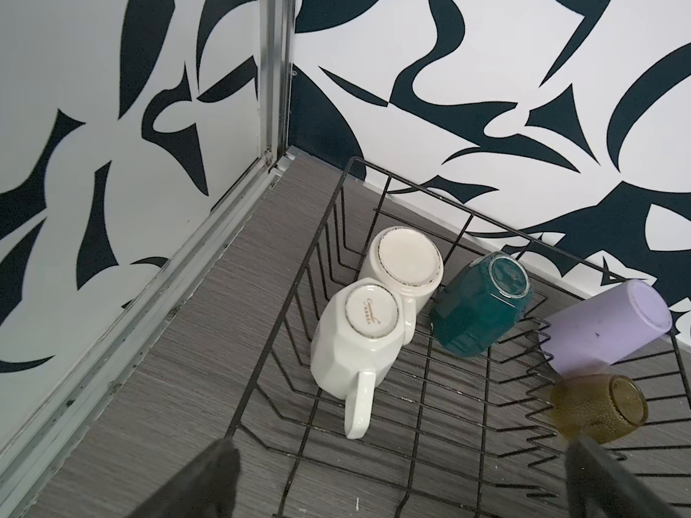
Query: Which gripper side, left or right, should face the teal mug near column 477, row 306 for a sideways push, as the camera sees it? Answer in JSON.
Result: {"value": "right"}
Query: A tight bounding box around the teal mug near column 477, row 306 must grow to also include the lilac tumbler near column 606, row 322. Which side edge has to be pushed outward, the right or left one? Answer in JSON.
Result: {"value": "right"}
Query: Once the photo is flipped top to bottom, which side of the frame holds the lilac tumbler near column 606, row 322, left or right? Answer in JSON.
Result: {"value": "right"}
